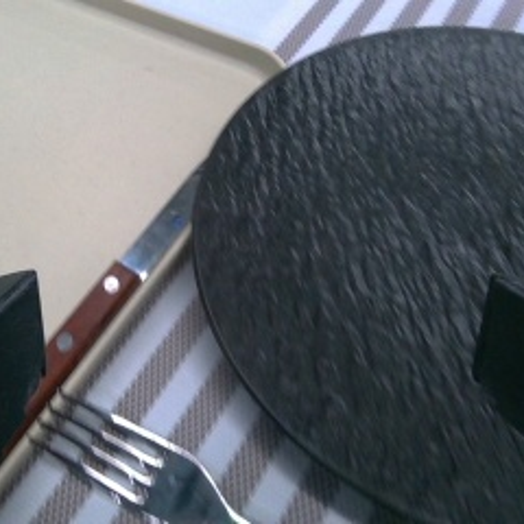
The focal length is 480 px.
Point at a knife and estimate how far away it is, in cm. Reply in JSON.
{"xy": [73, 339], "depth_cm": 17.7}
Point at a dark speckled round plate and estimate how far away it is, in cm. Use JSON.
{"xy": [446, 158], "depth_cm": 19.7}
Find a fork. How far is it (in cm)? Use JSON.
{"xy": [151, 474], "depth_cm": 16.0}
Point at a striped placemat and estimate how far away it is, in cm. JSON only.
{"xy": [164, 383], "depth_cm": 17.6}
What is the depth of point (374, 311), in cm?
16.8
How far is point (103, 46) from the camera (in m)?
0.27
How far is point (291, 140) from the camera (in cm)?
20.1
